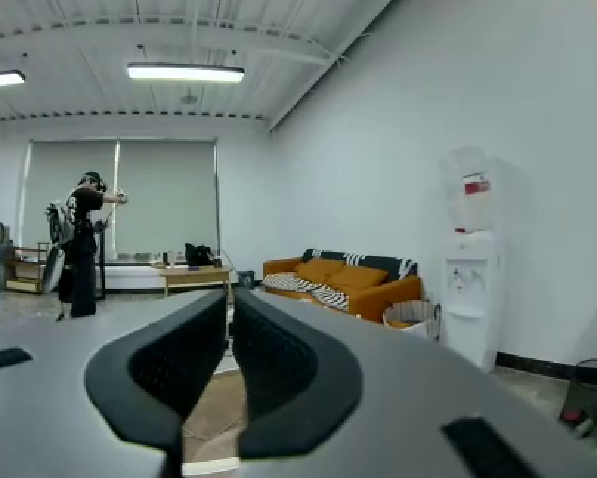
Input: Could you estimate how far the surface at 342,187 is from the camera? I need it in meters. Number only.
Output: 2.439
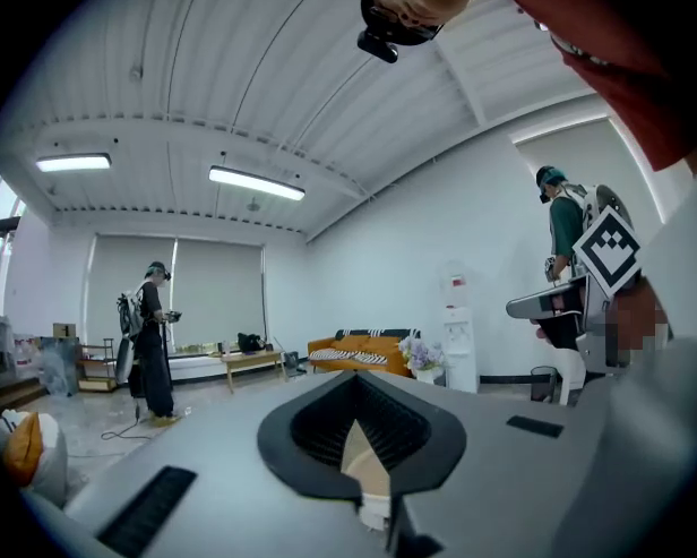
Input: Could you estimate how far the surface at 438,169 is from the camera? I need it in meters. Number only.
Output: 1.839
